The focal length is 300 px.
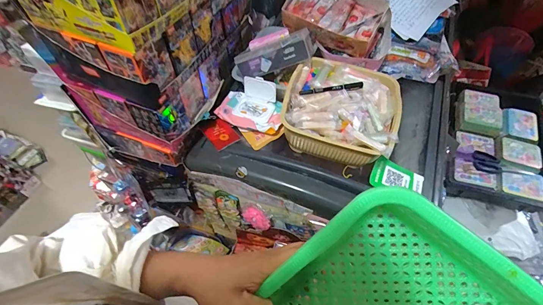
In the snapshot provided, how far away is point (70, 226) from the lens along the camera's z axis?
0.34 meters

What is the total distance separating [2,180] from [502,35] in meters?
2.29

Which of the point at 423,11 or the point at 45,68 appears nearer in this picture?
the point at 45,68

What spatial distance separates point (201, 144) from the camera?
70.8 centimetres

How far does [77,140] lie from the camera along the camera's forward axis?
2.577 feet

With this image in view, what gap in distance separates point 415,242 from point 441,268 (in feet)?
0.12

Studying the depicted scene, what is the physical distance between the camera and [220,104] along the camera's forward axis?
2.367 feet

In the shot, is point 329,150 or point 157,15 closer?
point 157,15

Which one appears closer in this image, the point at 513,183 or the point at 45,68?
the point at 45,68

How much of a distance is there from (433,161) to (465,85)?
0.58m

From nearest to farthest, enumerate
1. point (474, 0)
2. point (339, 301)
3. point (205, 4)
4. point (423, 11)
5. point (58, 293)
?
point (58, 293)
point (339, 301)
point (205, 4)
point (423, 11)
point (474, 0)

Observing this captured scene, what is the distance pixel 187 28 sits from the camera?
21.06 inches

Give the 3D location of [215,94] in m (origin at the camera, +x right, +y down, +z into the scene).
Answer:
(-0.133, -0.139, 0.721)

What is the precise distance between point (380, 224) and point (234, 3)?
62.4 centimetres

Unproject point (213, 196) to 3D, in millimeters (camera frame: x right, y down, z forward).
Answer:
(-144, 109, 750)

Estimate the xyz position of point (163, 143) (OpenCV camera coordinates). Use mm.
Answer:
(-223, -19, 619)

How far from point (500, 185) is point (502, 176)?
1.06 inches

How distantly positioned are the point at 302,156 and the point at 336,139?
10.6 cm

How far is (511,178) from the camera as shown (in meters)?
0.86

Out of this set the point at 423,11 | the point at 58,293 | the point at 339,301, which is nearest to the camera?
the point at 58,293

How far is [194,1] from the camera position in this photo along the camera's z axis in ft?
1.70

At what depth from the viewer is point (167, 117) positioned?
1.911 ft

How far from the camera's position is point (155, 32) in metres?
0.47
